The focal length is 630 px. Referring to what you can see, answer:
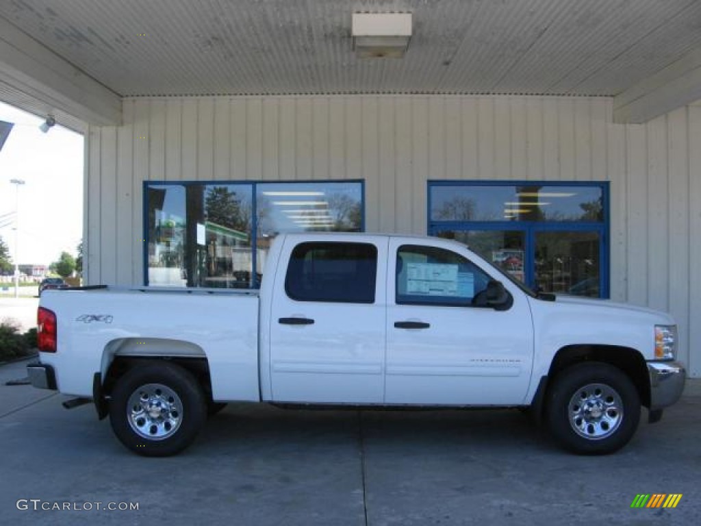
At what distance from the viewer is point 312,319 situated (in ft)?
18.7

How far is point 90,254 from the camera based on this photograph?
33.4ft

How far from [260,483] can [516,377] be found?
7.94 ft

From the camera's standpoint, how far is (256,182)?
10055 millimetres

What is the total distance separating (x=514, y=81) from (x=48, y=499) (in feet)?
25.8

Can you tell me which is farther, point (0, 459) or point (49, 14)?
point (49, 14)

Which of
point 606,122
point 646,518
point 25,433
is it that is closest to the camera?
point 646,518

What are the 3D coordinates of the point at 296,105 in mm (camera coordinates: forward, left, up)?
(9969, 845, 2482)

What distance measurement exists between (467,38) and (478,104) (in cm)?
233

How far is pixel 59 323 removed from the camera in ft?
18.8

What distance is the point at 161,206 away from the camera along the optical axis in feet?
33.8

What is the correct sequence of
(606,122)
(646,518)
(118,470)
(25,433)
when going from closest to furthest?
(646,518)
(118,470)
(25,433)
(606,122)

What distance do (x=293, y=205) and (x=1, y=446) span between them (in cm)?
544

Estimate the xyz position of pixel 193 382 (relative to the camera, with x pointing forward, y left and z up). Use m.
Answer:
(5.78, 1.43, -1.09)

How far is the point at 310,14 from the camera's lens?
706 cm

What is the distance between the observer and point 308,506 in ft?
15.4

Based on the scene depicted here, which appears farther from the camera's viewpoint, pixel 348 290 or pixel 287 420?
pixel 287 420

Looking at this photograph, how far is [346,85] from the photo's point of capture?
9.49 meters

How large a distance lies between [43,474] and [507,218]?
732 cm

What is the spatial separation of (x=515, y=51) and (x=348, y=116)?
2.82 metres

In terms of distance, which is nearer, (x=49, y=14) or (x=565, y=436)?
(x=565, y=436)

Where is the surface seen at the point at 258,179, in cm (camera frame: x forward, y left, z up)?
(1000, 145, 132)

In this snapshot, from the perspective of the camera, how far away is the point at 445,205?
9992mm
